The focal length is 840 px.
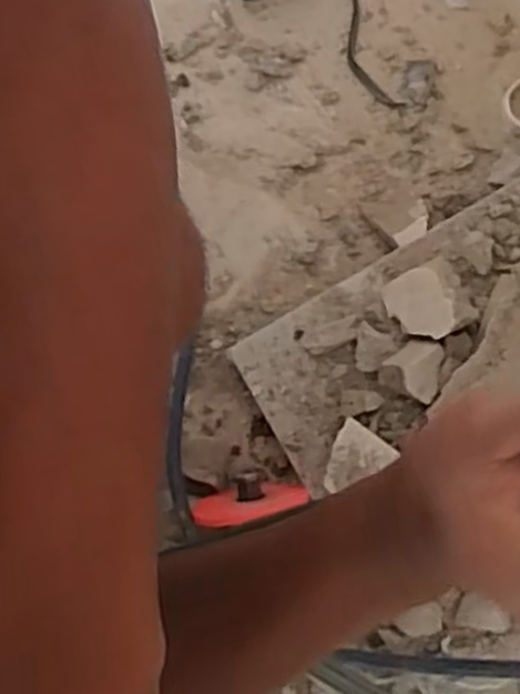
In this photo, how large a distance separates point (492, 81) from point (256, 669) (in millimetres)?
488

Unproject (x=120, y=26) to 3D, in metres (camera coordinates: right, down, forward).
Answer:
(-0.042, -0.098, 0.254)

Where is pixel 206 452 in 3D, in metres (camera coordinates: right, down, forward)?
(-0.037, 0.074, 0.610)

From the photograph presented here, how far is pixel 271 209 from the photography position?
646 millimetres

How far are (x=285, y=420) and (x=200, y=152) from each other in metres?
0.22

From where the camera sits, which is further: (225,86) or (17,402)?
(225,86)

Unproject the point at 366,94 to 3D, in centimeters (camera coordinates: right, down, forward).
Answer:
(8.5, -20.1, 65.3)

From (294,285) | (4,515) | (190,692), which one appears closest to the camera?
(4,515)

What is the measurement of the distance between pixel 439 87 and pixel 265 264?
19.8 centimetres

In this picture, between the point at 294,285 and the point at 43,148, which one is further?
the point at 294,285

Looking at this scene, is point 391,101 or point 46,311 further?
point 391,101

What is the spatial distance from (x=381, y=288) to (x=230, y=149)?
17.3cm

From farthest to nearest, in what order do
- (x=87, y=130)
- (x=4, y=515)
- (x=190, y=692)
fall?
(x=190, y=692) > (x=87, y=130) > (x=4, y=515)

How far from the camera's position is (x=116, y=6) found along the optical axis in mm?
256

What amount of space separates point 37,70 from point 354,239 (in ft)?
1.39

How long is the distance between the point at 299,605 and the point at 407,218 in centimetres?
35.3

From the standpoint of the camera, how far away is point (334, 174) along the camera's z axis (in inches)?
25.37

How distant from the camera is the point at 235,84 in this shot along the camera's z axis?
2.167 ft

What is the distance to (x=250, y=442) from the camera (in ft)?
2.05

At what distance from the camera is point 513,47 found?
647mm

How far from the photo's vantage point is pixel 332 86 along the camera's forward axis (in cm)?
65.7

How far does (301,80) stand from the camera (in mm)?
657

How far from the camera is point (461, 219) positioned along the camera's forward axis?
58.6cm
